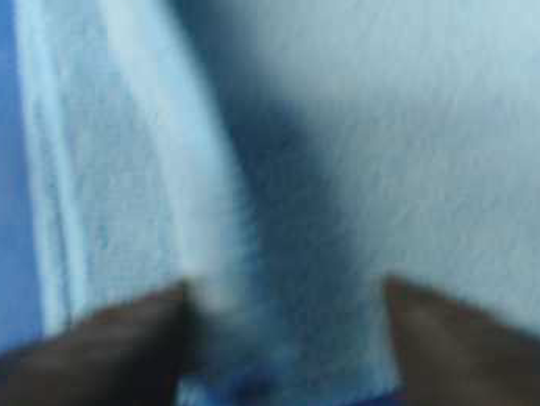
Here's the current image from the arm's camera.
Query: distance from the point at x=359, y=8 to the point at x=297, y=258? Report lengths in centimetres. Reply in plain English.
Result: A string stretched from the point at x=359, y=8 to the point at x=297, y=258 would measure 5.5 centimetres.
Query: In this picture, how far from the camera is the point at x=297, y=258? Report lengths in centimetres. Reply in plain English.
Result: From the look of it, the point at x=297, y=258 is 20.3 centimetres from the camera.
Query: What depth does the camera see the point at x=425, y=111 at? Report lengths in centimetres. Reply in plain English.
Result: The distance from the camera to the point at x=425, y=111 is 20.9 centimetres.
Query: Depth estimate for the point at x=326, y=78, please. Report lengths in centimetres. Reply in plain English.
Result: From where the picture was taken, the point at x=326, y=78 is about 21.2 centimetres away.
Query: Give the depth of the point at x=337, y=355 relative to the camera. Report lengths in centimetres. Reply in plain English.
Result: The point at x=337, y=355 sits 19.8 centimetres from the camera.
Query: Depth estimate for the point at x=359, y=8, please. Report lengths in centimetres. Reply in plain English.
Result: The z-distance from the camera to the point at x=359, y=8 is 21.6 centimetres.
Query: Are the camera and the point at x=534, y=60 separated by more than 51 centimetres? Answer yes or no.
Result: no
Query: Distance of the point at x=425, y=111 relative to the point at x=133, y=44? Report lengths in centimetres. Reply in plain English.
Result: The vector from the point at x=133, y=44 to the point at x=425, y=111 has a length of 6.1 centimetres.
